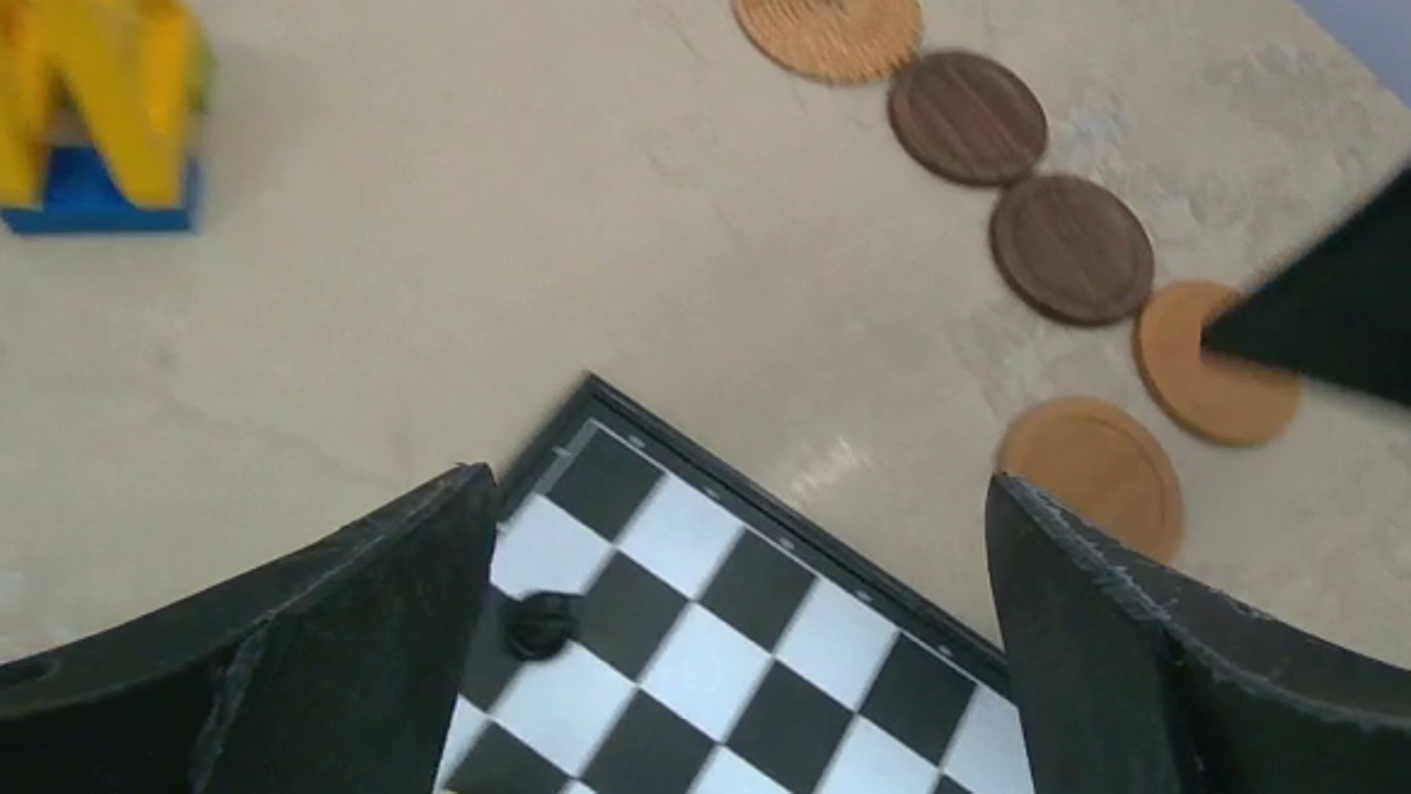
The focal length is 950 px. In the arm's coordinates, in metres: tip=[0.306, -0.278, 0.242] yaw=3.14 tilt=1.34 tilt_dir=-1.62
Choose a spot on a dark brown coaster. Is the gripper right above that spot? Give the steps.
Dark brown coaster: pixel (964, 114)
Where the gripper would land: (644, 688)
Gap right in the picture: about 0.152 m
Gap up in the picture: about 0.296 m
Picture right, in the arm's axes = (cos(yaw), sin(yaw)) = (cos(3.14), sin(3.14)) = (-1.000, 0.002)
Picture up, in the arm's axes = (-sin(yaw), cos(yaw)) = (-0.002, -1.000)
Move = gap right * picture right + gap up * picture up = 0.152 * (-1.000, 0.002) + 0.296 * (-0.002, -1.000) = (-0.153, -0.296) m
Goal = tip + move = (0.306, -0.278) + (-0.153, -0.296) = (0.153, -0.574) m
Distance to move = sqrt((-0.153)^2 + (-0.296)^2) = 0.333 m
Lined up (within 0.02 m)? 0.333 >= 0.02, so no
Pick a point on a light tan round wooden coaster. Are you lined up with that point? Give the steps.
Light tan round wooden coaster: pixel (1228, 403)
Where the gripper would land: (644, 688)
Gap right in the picture: about 0.276 m
Gap up in the picture: about 0.140 m
Picture right, in the arm's axes = (cos(yaw), sin(yaw)) = (cos(3.14), sin(3.14)) = (-1.000, 0.002)
Picture up, in the arm's axes = (-sin(yaw), cos(yaw)) = (-0.002, -1.000)
Move = gap right * picture right + gap up * picture up = 0.276 * (-1.000, 0.002) + 0.140 * (-0.002, -1.000) = (-0.276, -0.139) m
Goal = tip + move = (0.306, -0.278) + (-0.276, -0.139) = (0.030, -0.417) m
Distance to move = sqrt((-0.276)^2 + (-0.139)^2) = 0.309 m
Lined up (within 0.02 m)? 0.309 >= 0.02, so no
